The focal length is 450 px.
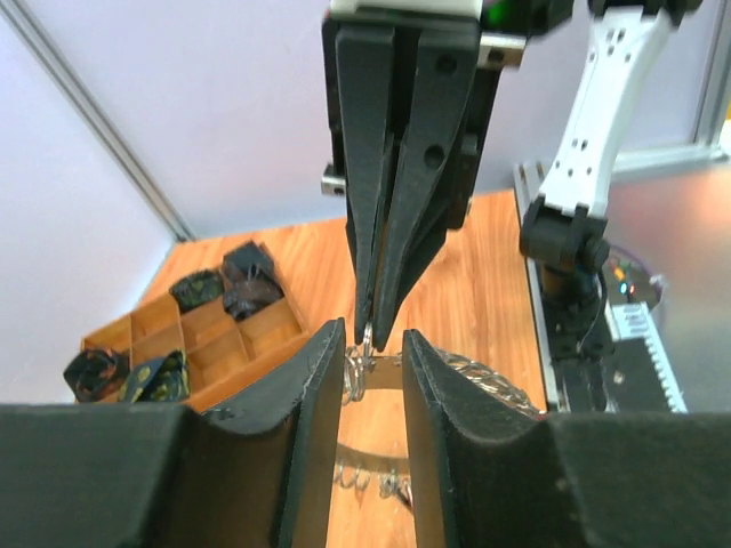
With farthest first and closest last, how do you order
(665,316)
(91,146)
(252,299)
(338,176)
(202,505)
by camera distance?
(91,146), (252,299), (665,316), (338,176), (202,505)

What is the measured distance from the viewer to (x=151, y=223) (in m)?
0.943

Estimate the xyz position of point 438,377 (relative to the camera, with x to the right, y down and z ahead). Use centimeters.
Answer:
(1.4, 2.2, 9.7)

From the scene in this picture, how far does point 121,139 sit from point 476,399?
969mm

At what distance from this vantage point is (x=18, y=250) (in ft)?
2.217

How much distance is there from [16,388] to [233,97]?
568 millimetres

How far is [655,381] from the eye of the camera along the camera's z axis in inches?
18.47

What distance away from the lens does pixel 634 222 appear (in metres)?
0.638

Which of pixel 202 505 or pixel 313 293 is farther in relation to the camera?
pixel 313 293

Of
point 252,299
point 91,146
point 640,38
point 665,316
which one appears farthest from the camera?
point 91,146

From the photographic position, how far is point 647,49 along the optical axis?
0.416 m

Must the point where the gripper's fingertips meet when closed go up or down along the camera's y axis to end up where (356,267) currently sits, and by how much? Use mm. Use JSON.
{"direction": "up", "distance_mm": 23}

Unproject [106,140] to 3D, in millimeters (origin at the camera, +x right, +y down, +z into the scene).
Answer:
(-505, -261, 838)

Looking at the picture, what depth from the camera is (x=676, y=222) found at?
0.616 m

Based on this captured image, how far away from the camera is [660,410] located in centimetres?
44.8

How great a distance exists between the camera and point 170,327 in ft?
2.277

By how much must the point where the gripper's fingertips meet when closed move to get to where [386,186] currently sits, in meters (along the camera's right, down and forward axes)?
(0.006, -0.055, 0.031)

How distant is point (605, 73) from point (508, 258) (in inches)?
11.18

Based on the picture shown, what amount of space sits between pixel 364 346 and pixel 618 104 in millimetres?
400

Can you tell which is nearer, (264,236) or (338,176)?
(338,176)

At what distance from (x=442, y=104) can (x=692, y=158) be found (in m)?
0.724

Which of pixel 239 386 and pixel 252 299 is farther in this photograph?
pixel 252 299

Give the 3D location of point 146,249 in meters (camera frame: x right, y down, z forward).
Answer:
(-0.471, -0.060, 0.924)

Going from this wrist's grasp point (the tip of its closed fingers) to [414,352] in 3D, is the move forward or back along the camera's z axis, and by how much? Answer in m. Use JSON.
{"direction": "back", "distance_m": 0.034}

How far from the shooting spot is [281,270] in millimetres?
797

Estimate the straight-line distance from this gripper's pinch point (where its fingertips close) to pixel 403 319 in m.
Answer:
0.489

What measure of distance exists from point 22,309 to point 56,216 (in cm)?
16.7
